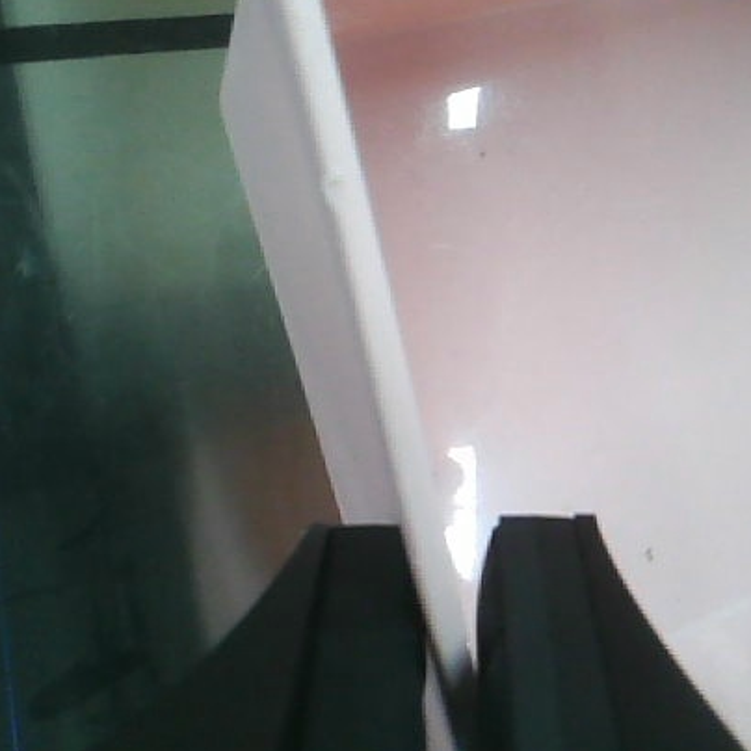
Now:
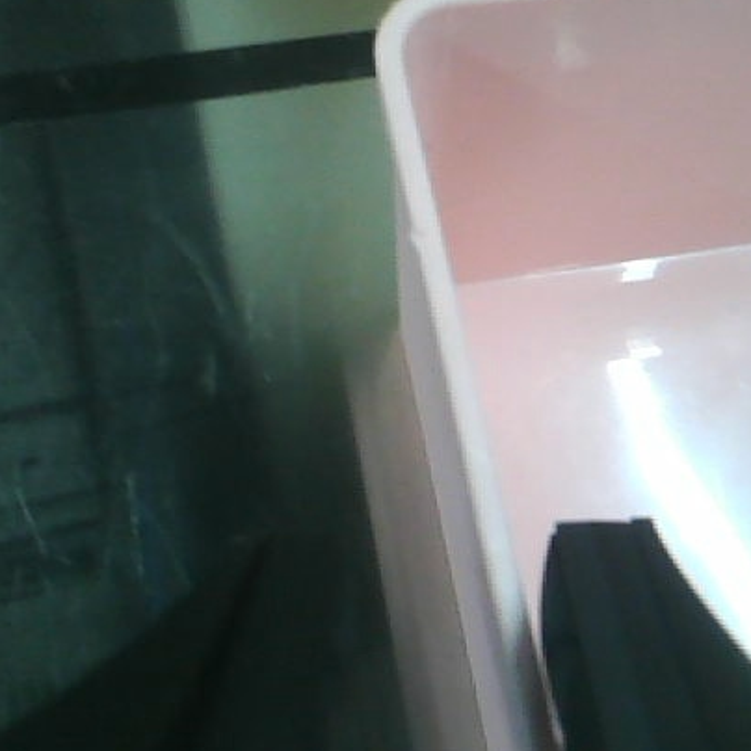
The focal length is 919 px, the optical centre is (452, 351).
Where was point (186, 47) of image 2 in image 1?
[9, 23]
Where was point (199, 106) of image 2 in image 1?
[19, 67]
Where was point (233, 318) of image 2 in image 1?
[45, 224]
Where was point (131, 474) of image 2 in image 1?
out of view
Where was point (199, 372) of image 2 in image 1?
[17, 262]
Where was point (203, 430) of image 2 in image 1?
[20, 303]
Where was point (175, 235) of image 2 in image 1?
out of view
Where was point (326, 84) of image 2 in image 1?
[125, 56]
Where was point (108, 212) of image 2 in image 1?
out of view
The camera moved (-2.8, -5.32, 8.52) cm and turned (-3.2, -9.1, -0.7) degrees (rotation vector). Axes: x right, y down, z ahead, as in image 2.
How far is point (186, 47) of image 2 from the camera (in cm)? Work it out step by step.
Match in image 1: (9, 23)
Lens distortion: small
Without the rotation = (9, 23) rotated by (3.2, 9.1, 0.7) degrees = (174, -19)
Parallax in y = -19 − 47 = -66 px
Pixels from centre = -19 − 351 = -370 px
Depth = (focal length × move down − pixels from centre × move ahead) / parallax = (919 × (-5.32) − (-370) × 8.52) / (-66) = (-4889.08 − (-3152.4)) / (-66) = -1736.68 / (-66) = 26.3 cm
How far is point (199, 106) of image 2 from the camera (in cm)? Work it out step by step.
Match in image 1: (19, 67)
Lens distortion: small
Without the rotation = (19, 67) rotated by (3.2, 9.1, 0.7) degrees = (184, 24)
Parallax in y = 24 − 106 = -82 px
Pixels from centre = 24 − 351 = -327 px
Depth = (focal length × move down − pixels from centre × move ahead) / parallax = (919 × (-5.32) − (-327) × 8.52) / (-82) = (-4889.08 − (-2786.04)) / (-82) = -2103.04 / (-82) = 25.6 cm
